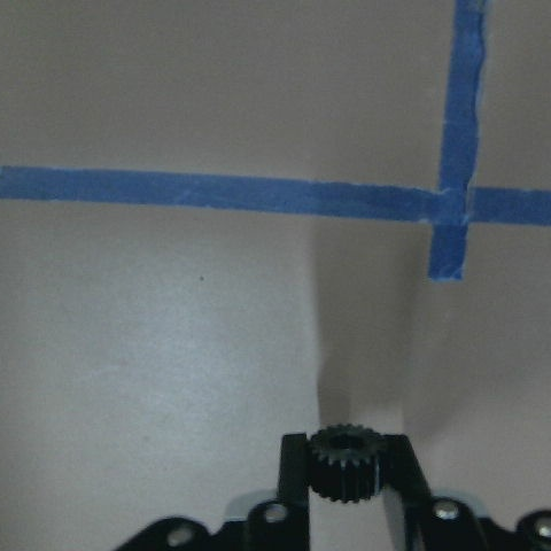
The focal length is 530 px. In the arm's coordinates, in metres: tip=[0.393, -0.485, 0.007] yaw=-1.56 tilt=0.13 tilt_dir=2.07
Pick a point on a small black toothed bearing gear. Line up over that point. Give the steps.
Small black toothed bearing gear: pixel (347, 470)
Where the gripper would land: (344, 467)
Offset right in the picture ≈ 0.002 m
Offset up in the picture ≈ 0.012 m
Picture right, in the arm's axes = (cos(yaw), sin(yaw)) = (cos(-1.56), sin(-1.56)) = (0.011, -1.000)
Picture up, in the arm's axes = (-sin(yaw), cos(yaw)) = (1.000, 0.011)
Move = offset right * picture right + offset up * picture up = 0.002 * (0.011, -1.000) + 0.012 * (1.000, 0.011) = (0.012, -0.002) m
Target = tip + move = (0.393, -0.485) + (0.012, -0.002) = (0.405, -0.487) m
Distance to move = sqrt(0.012^2 + (-0.002)^2) = 0.012 m
Lined up before moving (within 0.02 m)? 0.012 < 0.02, so yes
